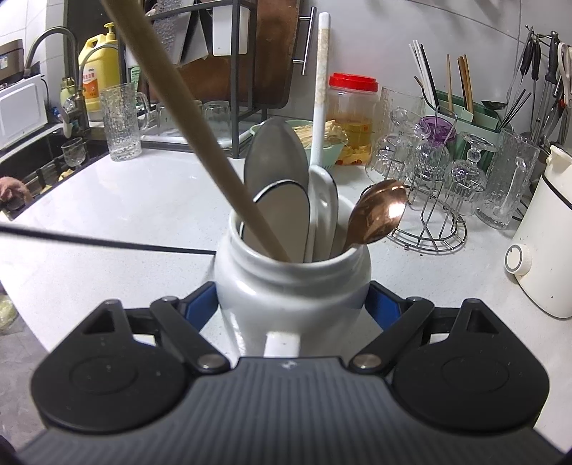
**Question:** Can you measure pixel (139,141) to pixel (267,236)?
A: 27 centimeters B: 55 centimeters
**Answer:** B

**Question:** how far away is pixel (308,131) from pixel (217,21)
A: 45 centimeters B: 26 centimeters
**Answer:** B

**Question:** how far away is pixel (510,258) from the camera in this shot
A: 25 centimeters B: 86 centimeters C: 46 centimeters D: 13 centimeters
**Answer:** A

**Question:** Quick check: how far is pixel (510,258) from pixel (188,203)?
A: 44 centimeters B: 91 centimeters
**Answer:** A

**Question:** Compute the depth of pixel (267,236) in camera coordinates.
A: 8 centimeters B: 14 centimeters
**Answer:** A

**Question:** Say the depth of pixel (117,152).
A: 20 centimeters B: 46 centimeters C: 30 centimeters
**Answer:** B

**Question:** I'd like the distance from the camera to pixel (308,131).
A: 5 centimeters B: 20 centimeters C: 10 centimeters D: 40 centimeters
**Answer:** D

